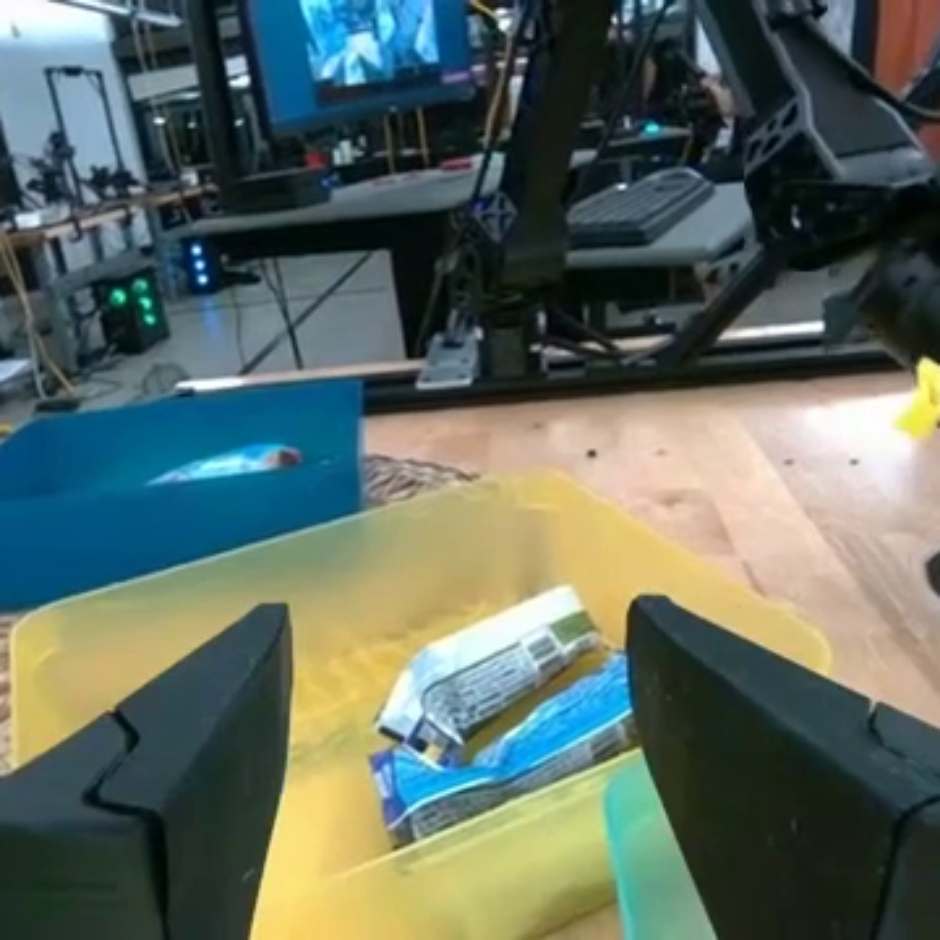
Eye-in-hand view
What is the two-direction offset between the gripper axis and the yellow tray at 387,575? 0.5 cm left, 13.1 cm down
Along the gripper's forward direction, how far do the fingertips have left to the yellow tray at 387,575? 27.7 cm
